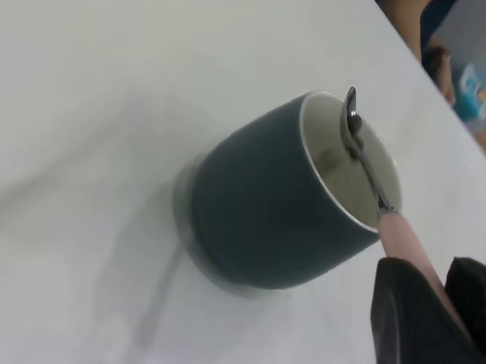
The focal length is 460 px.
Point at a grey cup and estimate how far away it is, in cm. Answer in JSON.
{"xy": [266, 212], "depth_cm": 21.8}
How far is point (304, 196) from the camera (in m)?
0.206
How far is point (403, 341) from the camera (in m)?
0.087
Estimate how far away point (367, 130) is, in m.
0.257
